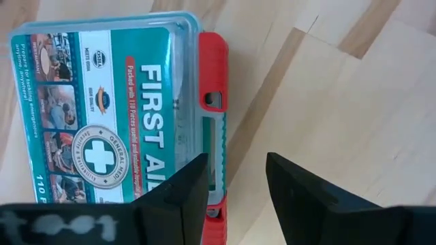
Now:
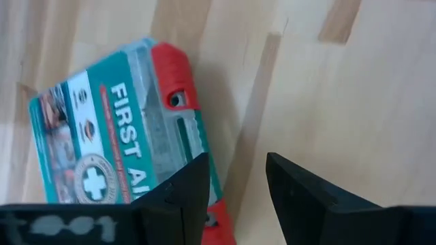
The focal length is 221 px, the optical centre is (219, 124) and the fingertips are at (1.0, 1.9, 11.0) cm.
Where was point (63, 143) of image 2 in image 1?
[61, 102]
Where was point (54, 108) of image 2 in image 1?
[54, 58]
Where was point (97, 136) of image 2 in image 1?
[111, 110]
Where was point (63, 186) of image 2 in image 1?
[55, 148]
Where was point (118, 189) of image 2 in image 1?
[130, 170]
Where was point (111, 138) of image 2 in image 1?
[130, 118]
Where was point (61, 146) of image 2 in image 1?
[58, 104]
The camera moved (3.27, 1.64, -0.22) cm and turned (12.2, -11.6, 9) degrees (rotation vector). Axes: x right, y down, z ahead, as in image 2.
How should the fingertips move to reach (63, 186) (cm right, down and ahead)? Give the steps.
Match in image 1: (55, 148)
Lens distortion: small
With the camera's turn undone = (55, 148) rotated by (-12.2, 11.6, -9) degrees = (118, 213)
Shift in x = 118 - 63 = 55 px
Pixels from centre = 118 - 219 = -101 px
Depth = (focal length · move right - pixels from centre · move ahead) / shift = (221 · 3.27 - (-101) · (-0.22)) / 55 = (722.67 - 22.22) / 55 = 700.45 / 55 = 12.7 cm
Right of the camera = (x - centre x) · depth / focal length = (63 - 219) · 12.7 / 221 = -9.0 cm
Down from the camera = (y - centre y) · depth / focal length = (186 - 124) · 12.7 / 221 = 3.6 cm
Offset = (right, down, depth) - fingertips = (-9.0, 3.6, 12.7) - (1.0, 1.9, 11.0) = (-10.0, 1.7, 1.7) cm
Between the fingers? no
